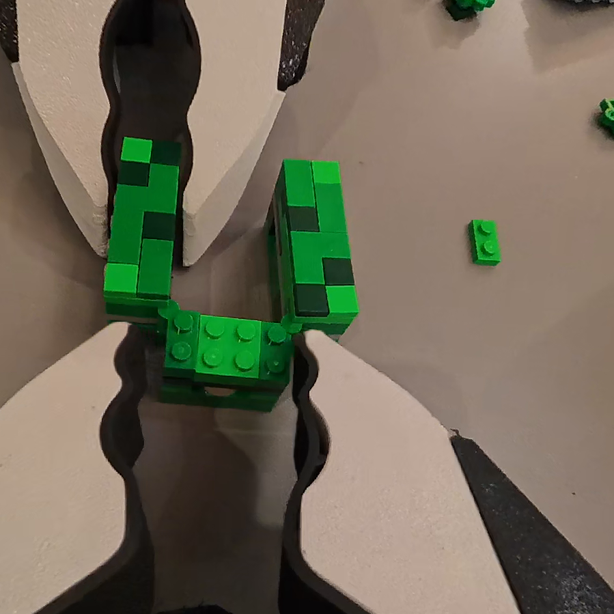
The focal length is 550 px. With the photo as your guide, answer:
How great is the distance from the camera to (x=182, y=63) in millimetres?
214

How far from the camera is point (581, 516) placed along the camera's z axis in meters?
0.169

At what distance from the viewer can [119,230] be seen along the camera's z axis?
0.136 meters

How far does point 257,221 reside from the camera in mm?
190

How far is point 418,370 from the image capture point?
17.9 cm

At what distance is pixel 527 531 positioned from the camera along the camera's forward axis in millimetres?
79
